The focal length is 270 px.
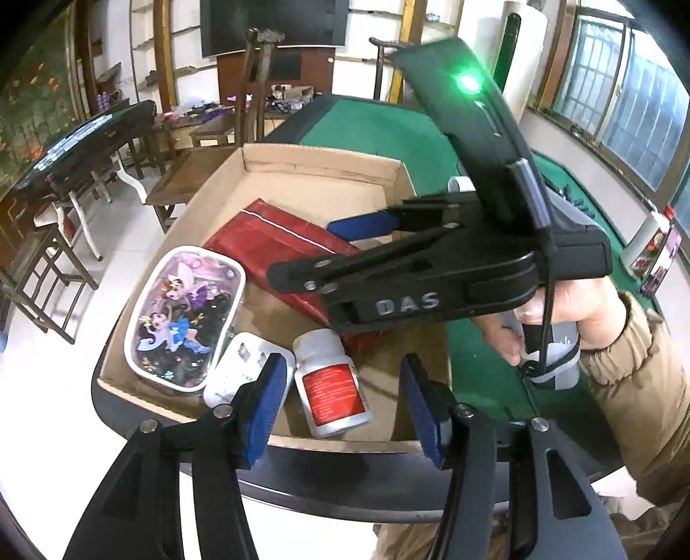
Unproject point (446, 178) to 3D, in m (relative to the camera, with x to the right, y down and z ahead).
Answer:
(0.162, -0.177, 0.372)

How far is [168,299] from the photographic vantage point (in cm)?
14.4

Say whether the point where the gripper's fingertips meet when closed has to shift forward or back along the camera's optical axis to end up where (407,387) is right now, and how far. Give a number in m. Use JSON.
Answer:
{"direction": "back", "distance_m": 0.025}

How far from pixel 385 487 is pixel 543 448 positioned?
0.116 metres

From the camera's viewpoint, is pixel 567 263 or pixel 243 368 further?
pixel 243 368

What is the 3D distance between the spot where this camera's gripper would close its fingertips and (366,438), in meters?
0.059

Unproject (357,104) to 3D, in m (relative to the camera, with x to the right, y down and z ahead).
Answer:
(0.037, -0.527, 0.616)

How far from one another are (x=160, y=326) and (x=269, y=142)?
0.383 m

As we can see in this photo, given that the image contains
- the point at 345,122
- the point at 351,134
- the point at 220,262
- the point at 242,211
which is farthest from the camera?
the point at 345,122

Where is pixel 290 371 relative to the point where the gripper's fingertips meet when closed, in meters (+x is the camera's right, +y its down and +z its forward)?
(-0.029, 0.010, 0.007)

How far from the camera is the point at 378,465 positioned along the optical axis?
13.9 centimetres

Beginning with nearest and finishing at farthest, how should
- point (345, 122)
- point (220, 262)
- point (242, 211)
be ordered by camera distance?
point (220, 262) → point (242, 211) → point (345, 122)

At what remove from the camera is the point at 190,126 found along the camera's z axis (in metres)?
1.677

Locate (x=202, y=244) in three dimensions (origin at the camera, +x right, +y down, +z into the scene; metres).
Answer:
(-0.134, -0.043, 0.223)

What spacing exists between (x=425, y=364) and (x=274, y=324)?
107 mm

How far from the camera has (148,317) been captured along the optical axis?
13.3 cm

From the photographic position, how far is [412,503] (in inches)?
4.84

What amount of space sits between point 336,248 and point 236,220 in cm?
9.0

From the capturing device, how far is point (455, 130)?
81 millimetres

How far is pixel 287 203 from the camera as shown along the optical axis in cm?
27.1

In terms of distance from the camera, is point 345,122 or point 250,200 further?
point 345,122

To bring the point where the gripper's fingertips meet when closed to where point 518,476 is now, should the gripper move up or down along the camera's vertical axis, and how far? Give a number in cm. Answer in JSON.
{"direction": "down", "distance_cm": 2.1}

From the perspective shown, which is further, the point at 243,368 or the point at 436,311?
the point at 243,368

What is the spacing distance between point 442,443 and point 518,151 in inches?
4.19

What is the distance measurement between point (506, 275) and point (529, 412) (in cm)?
16.6

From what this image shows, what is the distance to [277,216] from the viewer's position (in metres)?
0.210

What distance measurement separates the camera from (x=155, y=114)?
3.629ft
